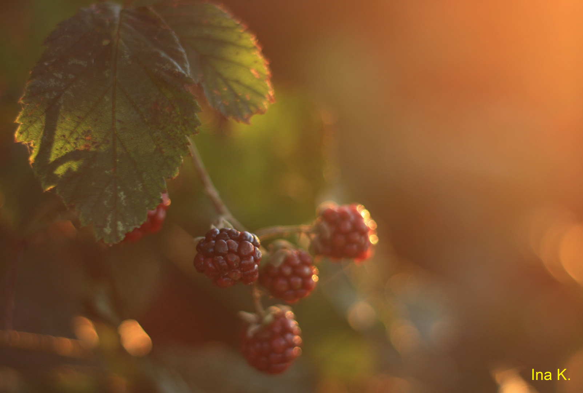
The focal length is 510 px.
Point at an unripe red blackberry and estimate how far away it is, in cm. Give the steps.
Location: (228, 256)
Edges: (196, 252), (260, 260)
Size in pixels = √((260 − 196)² + (260 − 252)²) = 64 px
Physical size ≈ 1.5 cm
Depth = focal length × physical size ÷ size in pixels = 510 × 1.5 ÷ 64 = 12.0 cm
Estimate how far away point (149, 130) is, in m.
0.118
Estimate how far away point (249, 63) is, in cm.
13.5
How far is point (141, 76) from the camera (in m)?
0.120
